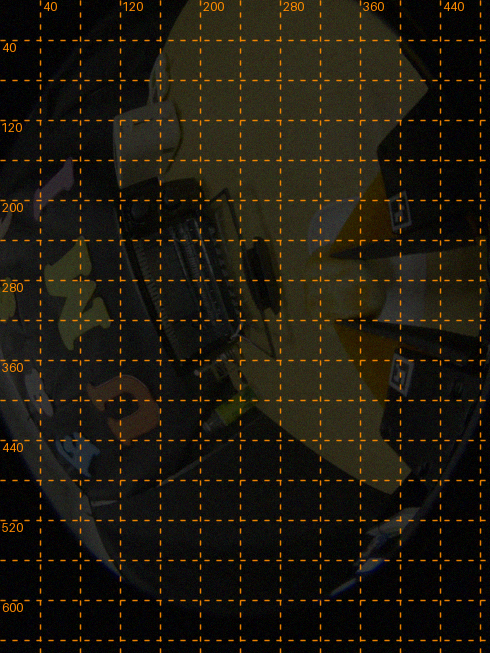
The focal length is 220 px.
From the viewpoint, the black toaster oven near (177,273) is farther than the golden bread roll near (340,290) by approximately 40.2 cm.
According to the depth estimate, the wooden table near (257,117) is 16.8 cm from the camera.
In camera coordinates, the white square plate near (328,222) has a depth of 18.2 cm.
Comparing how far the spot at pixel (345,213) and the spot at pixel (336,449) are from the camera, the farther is the spot at pixel (336,449).
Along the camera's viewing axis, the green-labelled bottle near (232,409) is 58.8 cm out.
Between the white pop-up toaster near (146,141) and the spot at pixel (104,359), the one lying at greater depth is the spot at pixel (104,359).
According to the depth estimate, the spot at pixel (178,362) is 38.9 cm from the camera.
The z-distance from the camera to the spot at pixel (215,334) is 45.1 cm.
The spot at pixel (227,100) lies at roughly 17.7 cm from the camera.
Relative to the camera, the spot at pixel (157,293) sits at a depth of 33.2 cm.
